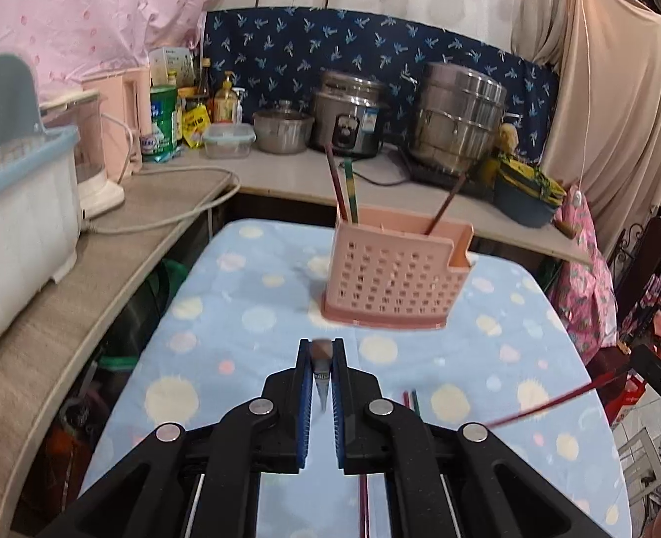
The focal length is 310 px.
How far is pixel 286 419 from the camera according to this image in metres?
0.073

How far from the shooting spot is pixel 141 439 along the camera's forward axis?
228 mm

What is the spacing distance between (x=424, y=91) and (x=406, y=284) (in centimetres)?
66.7

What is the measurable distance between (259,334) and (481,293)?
0.393 m

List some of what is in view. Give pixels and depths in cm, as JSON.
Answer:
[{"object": "desk", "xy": [232, 304], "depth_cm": 40.6}, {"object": "brown chopstick", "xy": [322, 351], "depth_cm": 11.5}, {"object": "pink basket", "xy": [395, 279], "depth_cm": 36.7}, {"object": "long wooden counter", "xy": [73, 304], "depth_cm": 26.4}]

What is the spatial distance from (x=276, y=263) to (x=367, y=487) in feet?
1.184

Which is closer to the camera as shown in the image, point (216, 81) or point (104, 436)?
point (104, 436)

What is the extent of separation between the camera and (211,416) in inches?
10.67

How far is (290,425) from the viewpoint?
0.234 ft

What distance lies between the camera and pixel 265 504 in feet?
0.685

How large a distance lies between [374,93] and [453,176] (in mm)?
344

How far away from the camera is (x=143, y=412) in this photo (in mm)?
252

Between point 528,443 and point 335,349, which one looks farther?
point 528,443

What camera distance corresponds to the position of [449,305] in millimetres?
406

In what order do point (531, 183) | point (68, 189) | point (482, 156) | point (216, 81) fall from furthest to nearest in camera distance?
point (216, 81)
point (482, 156)
point (531, 183)
point (68, 189)

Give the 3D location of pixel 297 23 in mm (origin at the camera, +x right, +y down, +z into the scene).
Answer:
(-113, -913, 853)

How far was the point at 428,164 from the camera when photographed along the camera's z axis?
0.835 meters

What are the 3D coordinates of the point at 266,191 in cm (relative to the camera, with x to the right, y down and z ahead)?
(-14.1, -17.1, 64.7)
